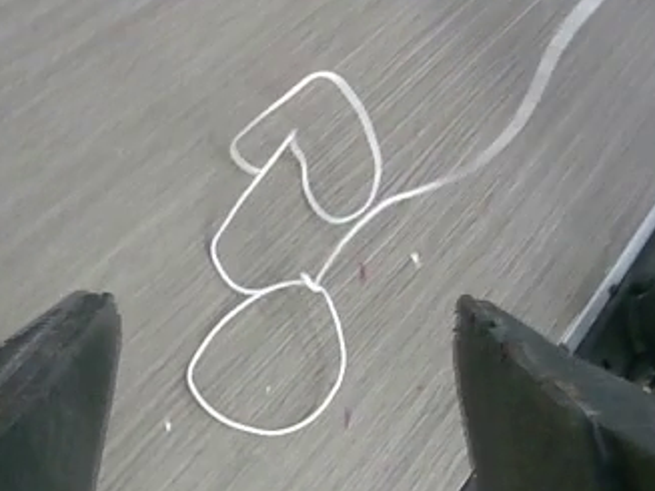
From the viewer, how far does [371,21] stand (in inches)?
17.56

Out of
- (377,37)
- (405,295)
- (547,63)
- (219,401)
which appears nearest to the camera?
(219,401)

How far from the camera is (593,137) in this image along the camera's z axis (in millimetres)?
517

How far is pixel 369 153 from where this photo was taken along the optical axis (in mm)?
421

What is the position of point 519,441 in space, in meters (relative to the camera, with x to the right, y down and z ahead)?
(0.026, 0.027, 0.109)

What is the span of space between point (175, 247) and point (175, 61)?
0.093m

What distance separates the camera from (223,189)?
0.373 meters

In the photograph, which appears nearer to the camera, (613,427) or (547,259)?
(613,427)

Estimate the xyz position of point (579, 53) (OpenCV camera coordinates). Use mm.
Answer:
(171, -130, 532)

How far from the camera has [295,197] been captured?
15.43 inches

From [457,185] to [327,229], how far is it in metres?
0.093

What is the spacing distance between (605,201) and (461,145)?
116 millimetres

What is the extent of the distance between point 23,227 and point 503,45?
31.7 cm

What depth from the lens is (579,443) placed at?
8.6cm

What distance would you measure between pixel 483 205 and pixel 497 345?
0.342 m

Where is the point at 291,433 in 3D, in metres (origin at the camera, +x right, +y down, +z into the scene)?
(-0.017, 0.085, 0.360)

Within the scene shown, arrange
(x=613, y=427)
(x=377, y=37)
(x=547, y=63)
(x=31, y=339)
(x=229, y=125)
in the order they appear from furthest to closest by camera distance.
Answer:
(x=547, y=63)
(x=377, y=37)
(x=229, y=125)
(x=31, y=339)
(x=613, y=427)

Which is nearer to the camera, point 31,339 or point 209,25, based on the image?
point 31,339

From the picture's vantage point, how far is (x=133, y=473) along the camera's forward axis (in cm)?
32.0

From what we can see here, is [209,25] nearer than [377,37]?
Yes

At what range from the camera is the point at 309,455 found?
0.361 metres

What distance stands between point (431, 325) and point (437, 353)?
0.58 inches

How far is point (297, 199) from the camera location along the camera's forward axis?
392 mm
